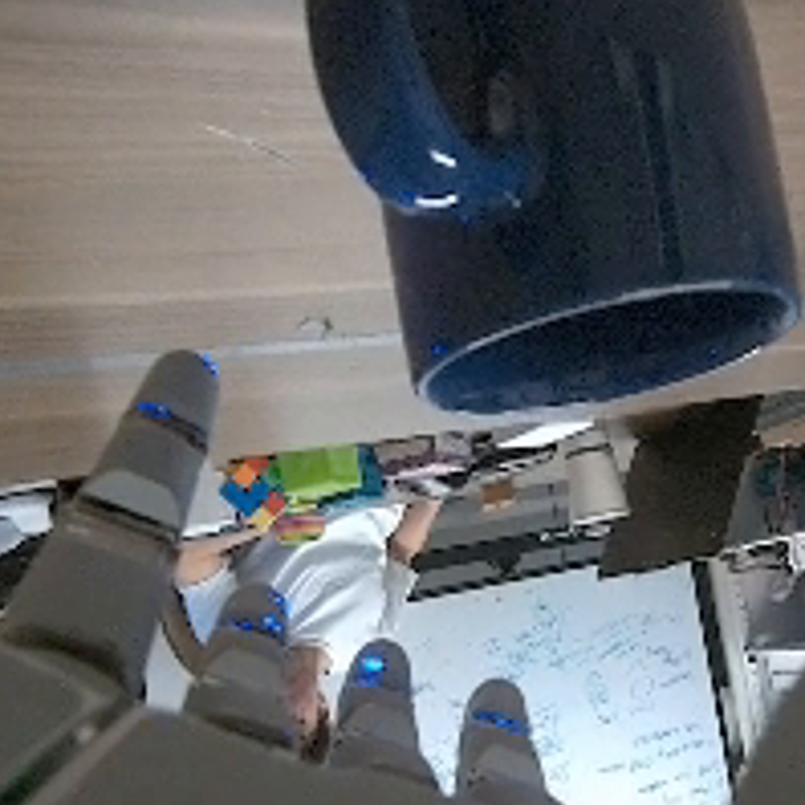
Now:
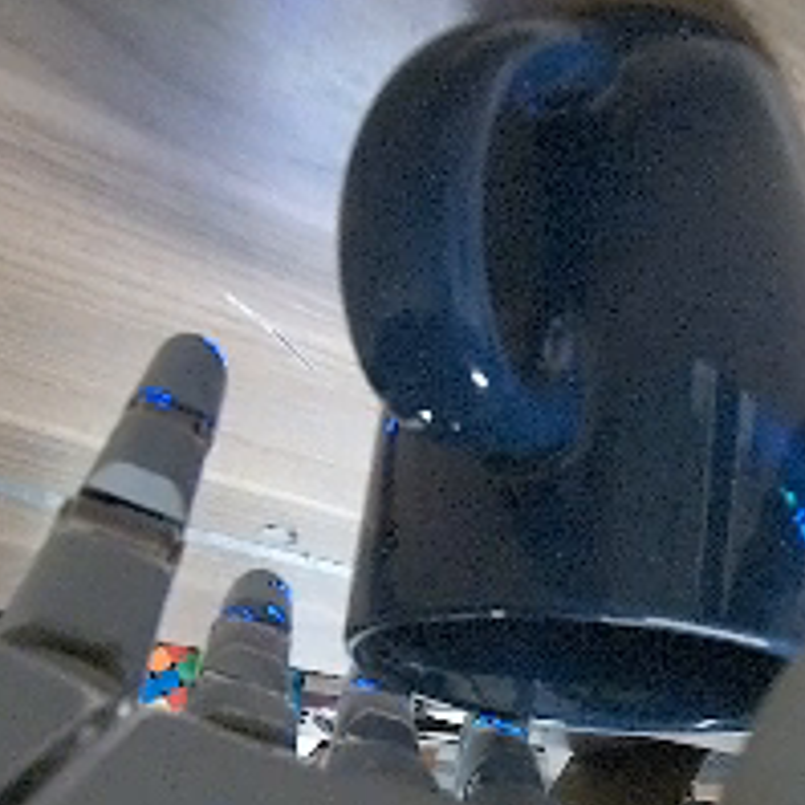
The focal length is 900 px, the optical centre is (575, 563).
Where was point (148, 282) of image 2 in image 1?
[137, 139]
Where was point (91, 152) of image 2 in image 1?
[55, 42]
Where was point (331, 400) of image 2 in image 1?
[327, 187]
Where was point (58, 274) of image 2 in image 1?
[60, 159]
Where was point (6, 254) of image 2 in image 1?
[12, 158]
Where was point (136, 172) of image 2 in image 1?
[97, 46]
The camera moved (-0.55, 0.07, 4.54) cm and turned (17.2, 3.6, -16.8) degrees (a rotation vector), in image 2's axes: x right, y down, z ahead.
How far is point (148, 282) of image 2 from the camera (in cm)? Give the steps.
Same point in image 1: (137, 139)
Lens distortion: small, but non-square pixels can throw off triangulation
Estimated depth ≈ 24.3 cm
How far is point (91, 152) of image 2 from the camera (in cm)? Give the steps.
Same point in image 1: (55, 42)
Lens distortion: small, but non-square pixels can throw off triangulation
Estimated depth ≈ 20.0 cm
